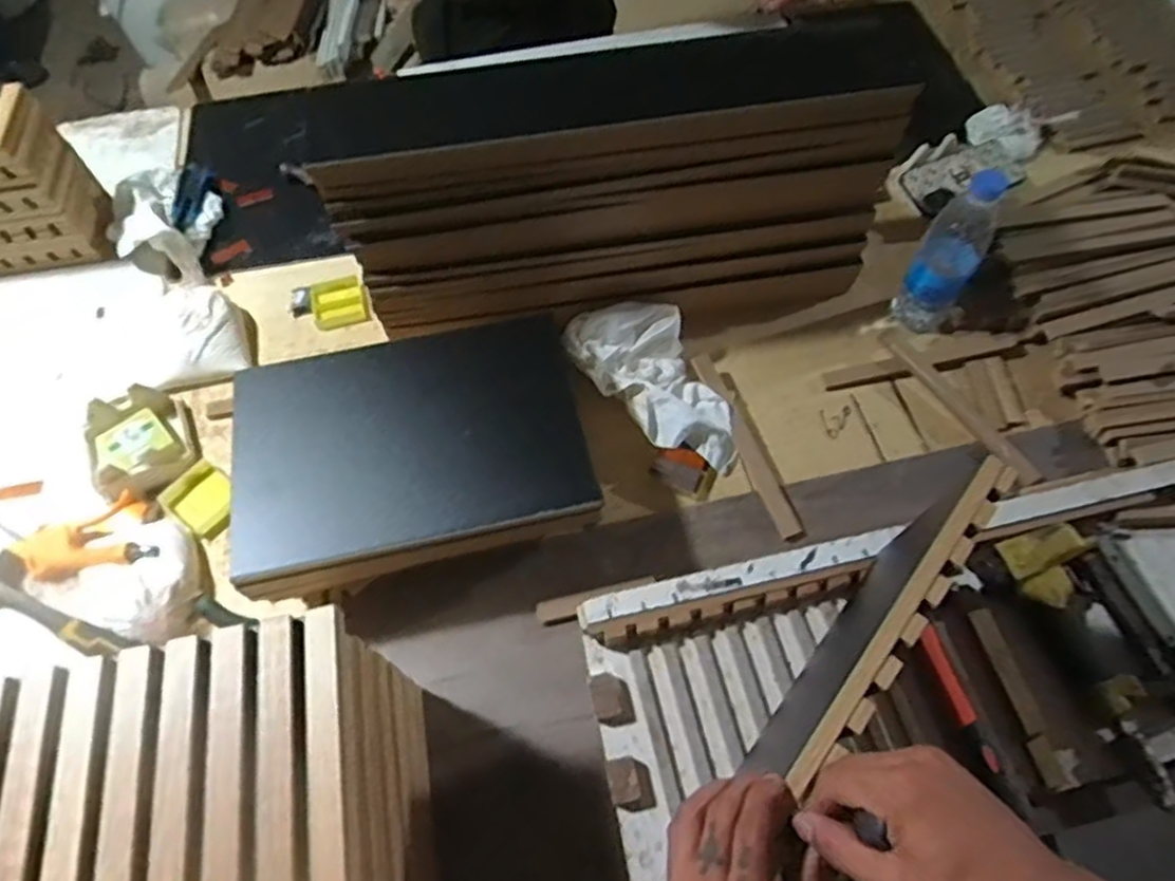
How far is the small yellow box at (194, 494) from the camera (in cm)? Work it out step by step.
Endpoints: (175, 479), (225, 529)
True size ≈ 7.8 cm
Size in the image = sqrt((225 - 175)^2 + (529 - 479)^2) = 71 px
Focal length ≈ 740 px
Depth = focal length * true size / size in the image = 740 * 7.8 / 71 = 81.3 cm
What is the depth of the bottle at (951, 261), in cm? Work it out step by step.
Endpoints: (999, 168), (907, 329)
True size ≈ 21.4 cm
Size in the image = sqrt((999 - 907)^2 + (329 - 168)^2) = 185 px
Depth = focal length * true size / size in the image = 740 * 21.4 / 185 = 85.6 cm
